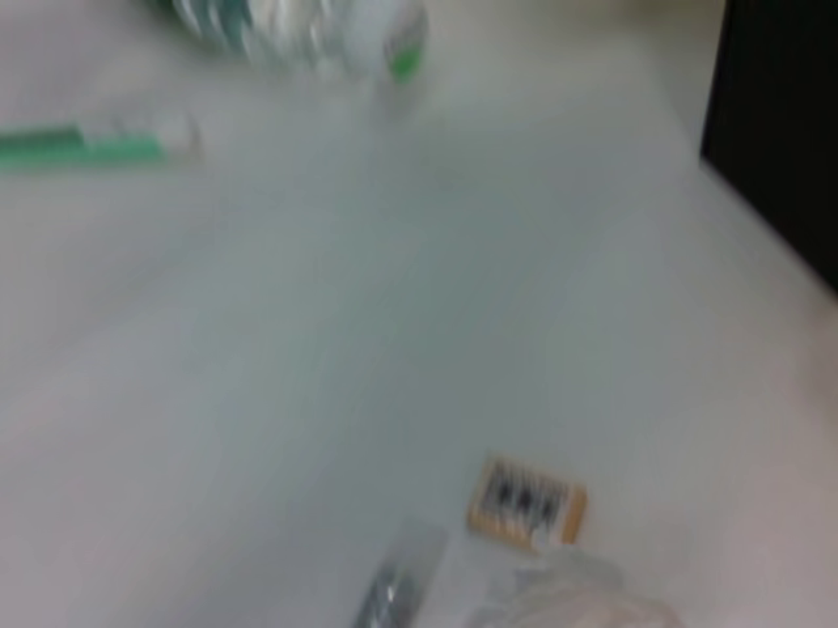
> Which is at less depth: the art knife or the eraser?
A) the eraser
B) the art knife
A
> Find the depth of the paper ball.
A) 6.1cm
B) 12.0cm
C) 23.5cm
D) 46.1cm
C
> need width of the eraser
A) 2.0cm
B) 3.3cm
B
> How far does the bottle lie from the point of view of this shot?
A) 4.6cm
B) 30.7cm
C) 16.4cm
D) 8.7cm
B
